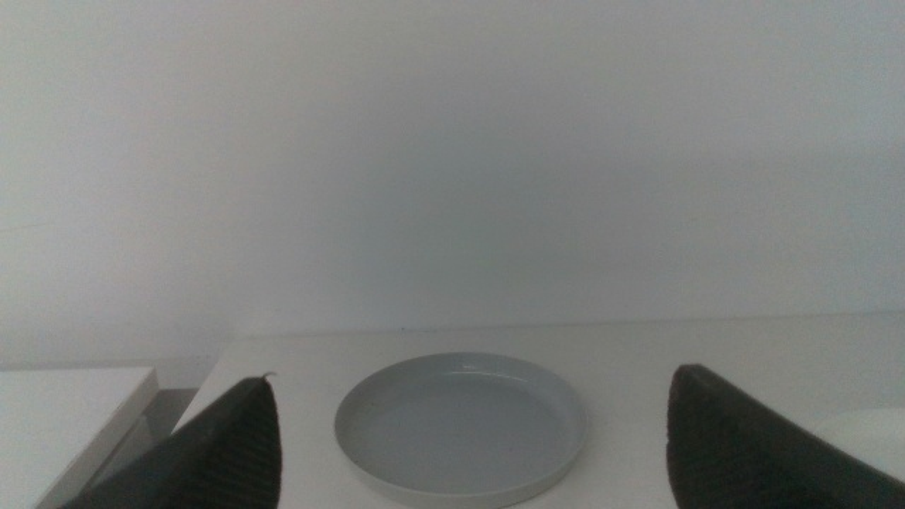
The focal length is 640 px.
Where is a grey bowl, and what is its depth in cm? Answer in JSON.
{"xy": [460, 424], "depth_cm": 48.3}
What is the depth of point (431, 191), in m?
0.61
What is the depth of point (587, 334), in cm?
63.5
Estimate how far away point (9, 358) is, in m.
0.65
